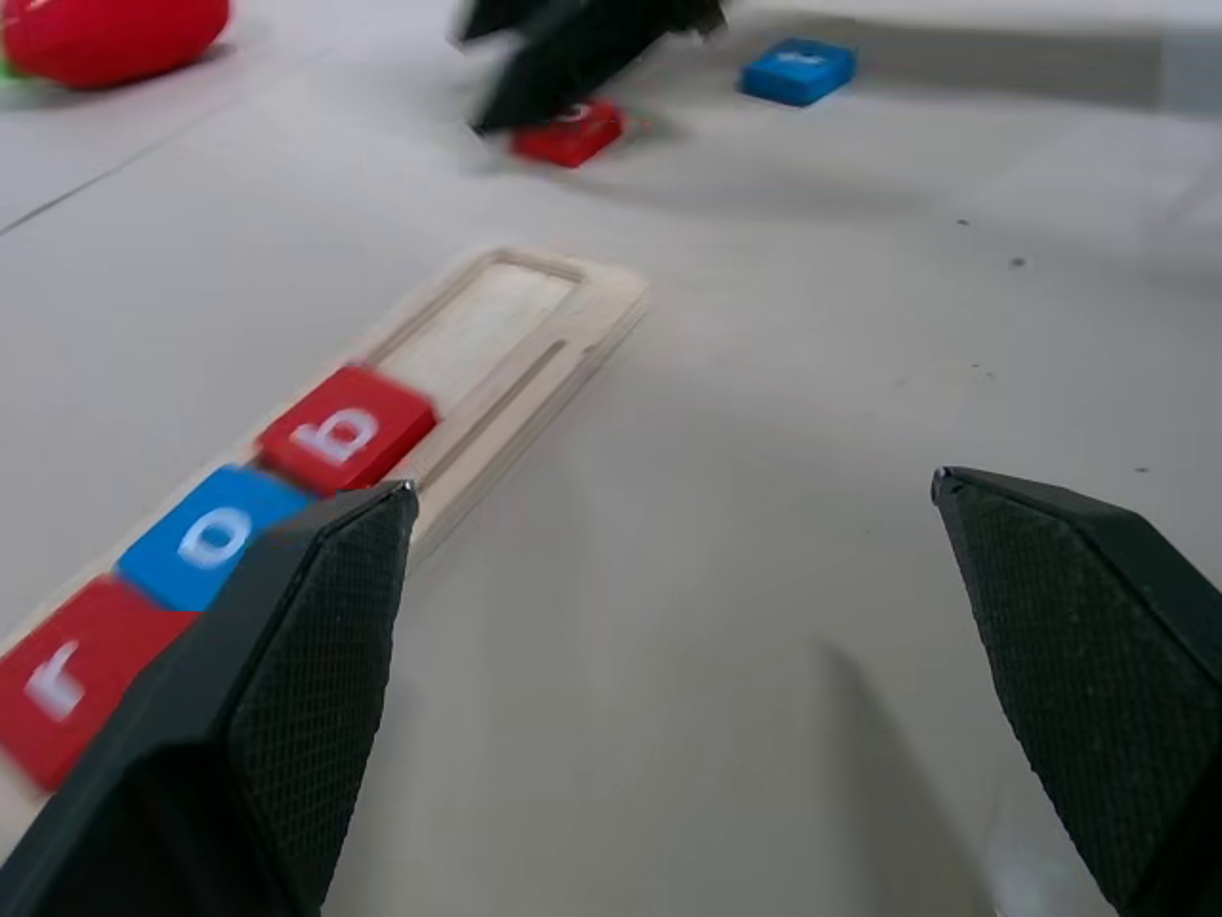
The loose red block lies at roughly 249 mm from the camera.
